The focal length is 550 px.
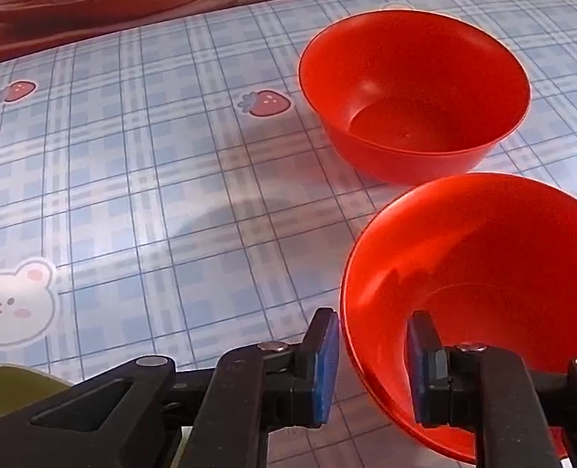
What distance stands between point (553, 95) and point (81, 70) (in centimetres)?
31.8

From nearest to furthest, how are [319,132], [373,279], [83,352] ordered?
[373,279], [83,352], [319,132]

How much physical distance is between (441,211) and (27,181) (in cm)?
22.8

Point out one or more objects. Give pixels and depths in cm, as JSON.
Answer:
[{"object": "checked tablecloth", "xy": [84, 165], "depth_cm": 29.7}]

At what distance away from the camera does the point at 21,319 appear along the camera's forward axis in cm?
24.1

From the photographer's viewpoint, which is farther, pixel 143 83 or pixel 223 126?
pixel 143 83

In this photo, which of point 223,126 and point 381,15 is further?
point 223,126

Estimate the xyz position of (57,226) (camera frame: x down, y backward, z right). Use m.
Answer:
(-0.002, -0.273, -0.122)

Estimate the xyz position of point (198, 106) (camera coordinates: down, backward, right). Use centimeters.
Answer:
(-7.6, -32.2, -5.5)

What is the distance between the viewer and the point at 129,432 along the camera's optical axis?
0.07m

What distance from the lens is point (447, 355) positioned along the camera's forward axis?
108mm

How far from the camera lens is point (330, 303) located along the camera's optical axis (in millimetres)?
242

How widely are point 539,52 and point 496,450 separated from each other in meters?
0.35

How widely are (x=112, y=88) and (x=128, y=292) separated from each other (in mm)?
154

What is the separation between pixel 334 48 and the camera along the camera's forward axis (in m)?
0.28

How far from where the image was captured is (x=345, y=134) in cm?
23.6

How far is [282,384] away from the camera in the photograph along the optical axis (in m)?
0.10

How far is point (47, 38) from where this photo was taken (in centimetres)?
46.5
